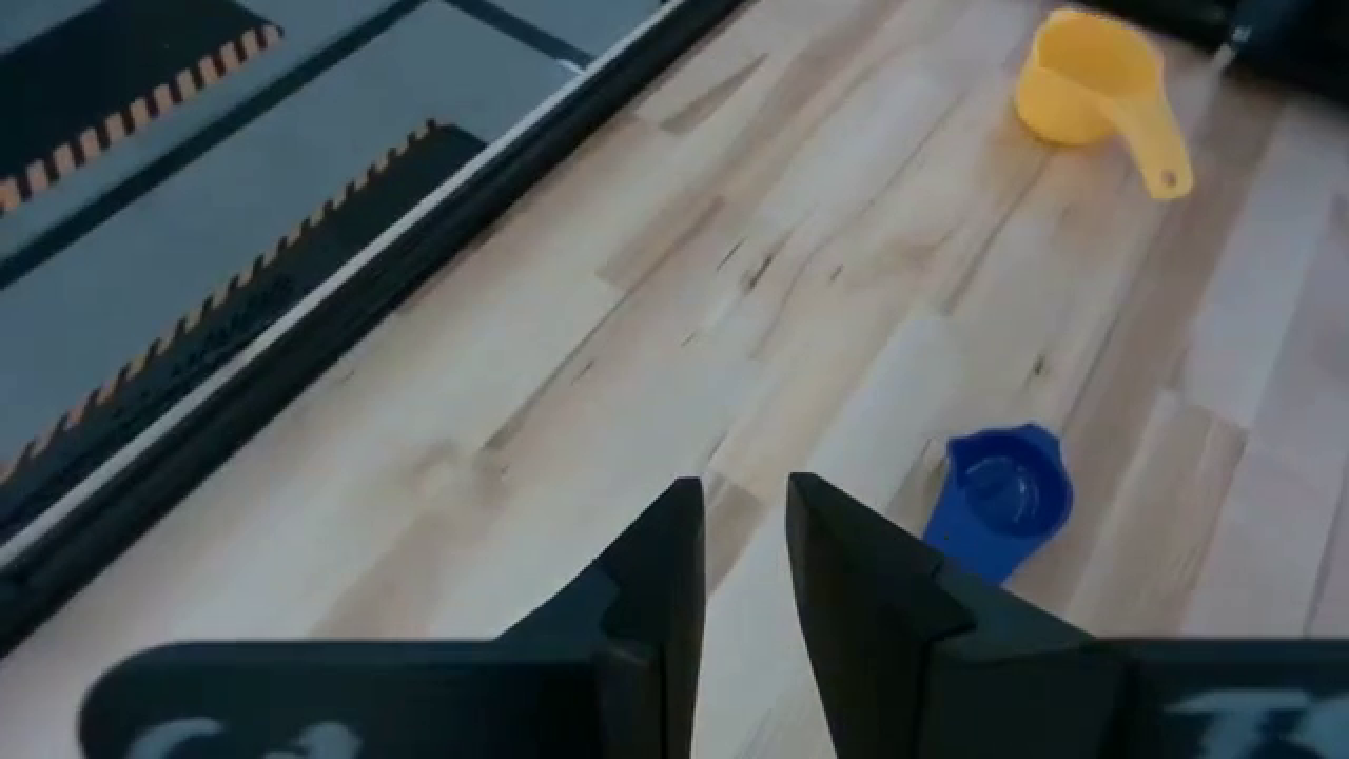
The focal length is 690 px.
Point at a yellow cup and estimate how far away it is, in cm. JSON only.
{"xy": [1088, 91], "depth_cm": 40.6}
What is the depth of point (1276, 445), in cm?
34.2
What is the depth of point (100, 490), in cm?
30.3
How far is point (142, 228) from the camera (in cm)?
143.0
